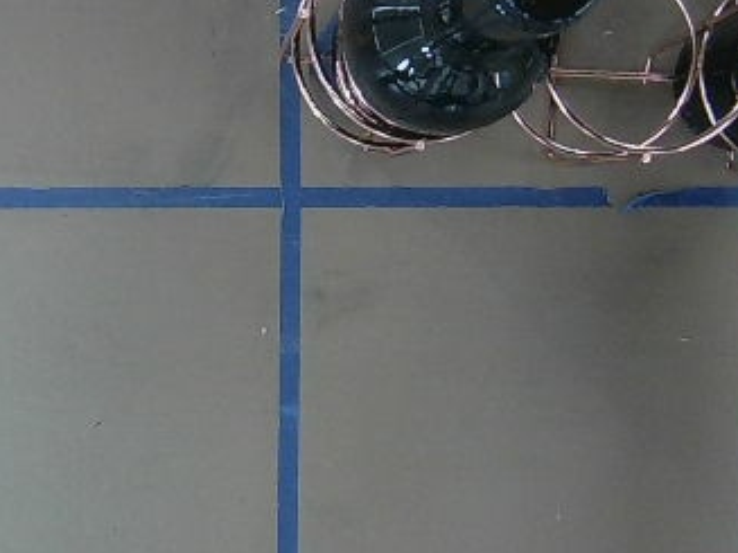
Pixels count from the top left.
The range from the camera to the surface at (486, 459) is 52.6 cm.
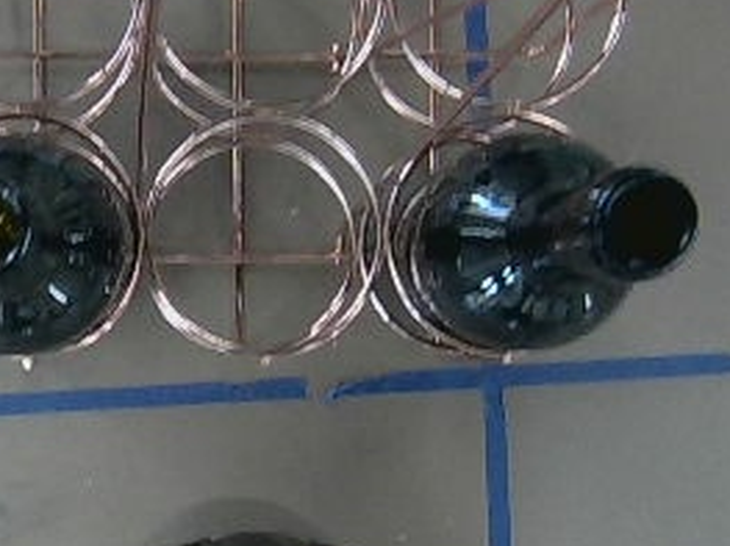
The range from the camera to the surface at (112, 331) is 56.3 cm.
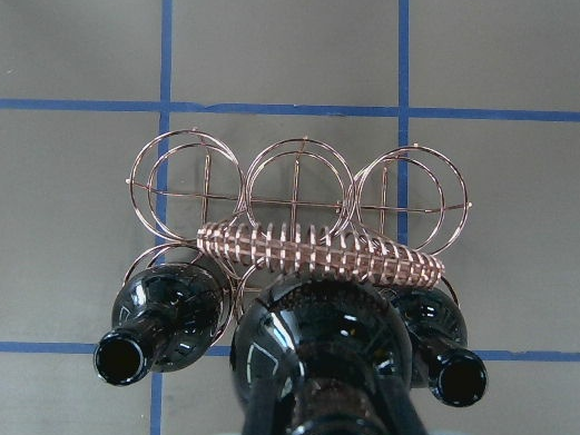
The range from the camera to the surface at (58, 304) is 50.5 cm.
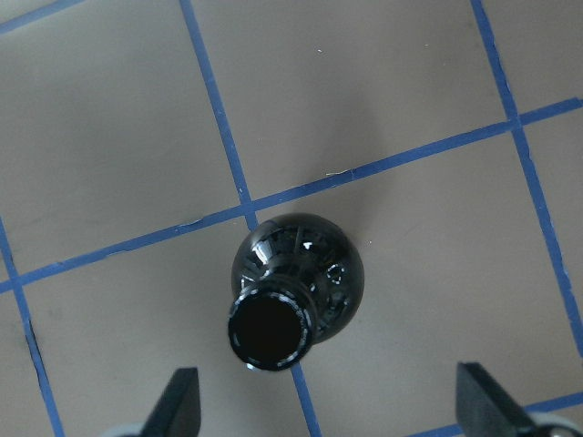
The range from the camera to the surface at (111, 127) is 39.5 cm.
